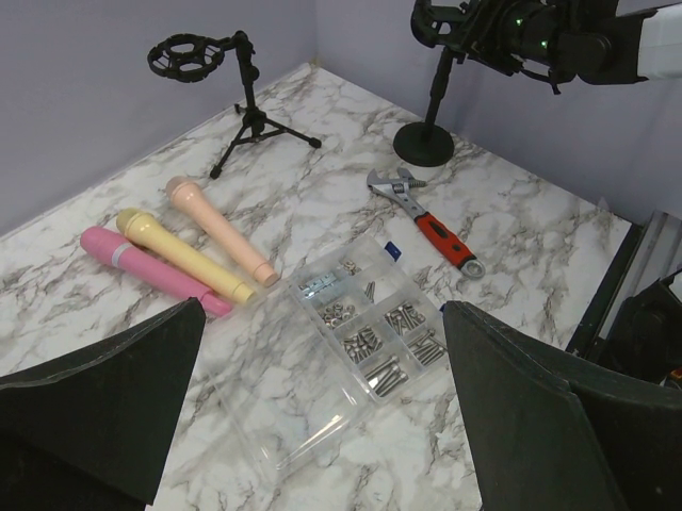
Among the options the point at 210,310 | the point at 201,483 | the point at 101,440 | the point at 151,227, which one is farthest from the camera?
the point at 151,227

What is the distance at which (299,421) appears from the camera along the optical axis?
0.472m

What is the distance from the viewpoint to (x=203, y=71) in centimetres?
56.2

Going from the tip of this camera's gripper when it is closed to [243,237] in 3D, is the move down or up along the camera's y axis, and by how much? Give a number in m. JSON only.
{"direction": "up", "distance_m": 0.051}

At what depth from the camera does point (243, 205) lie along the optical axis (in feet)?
2.168

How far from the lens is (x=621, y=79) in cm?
38.1

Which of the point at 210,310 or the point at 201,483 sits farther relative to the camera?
the point at 210,310

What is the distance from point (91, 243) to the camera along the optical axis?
559 mm

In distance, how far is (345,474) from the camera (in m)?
0.442

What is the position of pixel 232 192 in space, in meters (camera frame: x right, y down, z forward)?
(-0.180, -0.111, 0.677)

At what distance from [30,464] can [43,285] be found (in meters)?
0.607

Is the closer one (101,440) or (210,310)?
(101,440)

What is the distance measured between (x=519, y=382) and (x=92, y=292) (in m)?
0.600

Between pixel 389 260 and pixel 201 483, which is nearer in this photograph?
pixel 201 483

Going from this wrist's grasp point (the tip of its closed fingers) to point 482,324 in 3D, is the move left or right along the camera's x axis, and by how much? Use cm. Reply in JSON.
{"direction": "right", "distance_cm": 4.5}

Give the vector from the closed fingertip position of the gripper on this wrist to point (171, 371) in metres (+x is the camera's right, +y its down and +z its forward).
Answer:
(-0.044, 0.014, -0.027)

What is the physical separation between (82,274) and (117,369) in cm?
57.0

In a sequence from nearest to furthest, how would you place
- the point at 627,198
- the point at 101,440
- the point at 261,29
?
the point at 101,440 < the point at 627,198 < the point at 261,29

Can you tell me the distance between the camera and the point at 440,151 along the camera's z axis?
2.432 ft

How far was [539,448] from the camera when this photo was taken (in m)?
0.080

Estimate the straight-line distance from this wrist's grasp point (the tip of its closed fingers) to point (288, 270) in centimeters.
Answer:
44.8

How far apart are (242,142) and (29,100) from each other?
0.976ft

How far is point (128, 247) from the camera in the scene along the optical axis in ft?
1.827

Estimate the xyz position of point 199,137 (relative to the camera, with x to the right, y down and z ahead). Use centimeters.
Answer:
(-26.1, -22.3, 75.4)

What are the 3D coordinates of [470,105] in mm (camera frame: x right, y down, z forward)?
(239, -293, 785)

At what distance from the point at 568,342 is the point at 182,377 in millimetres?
547

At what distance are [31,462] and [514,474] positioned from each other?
9.4 centimetres
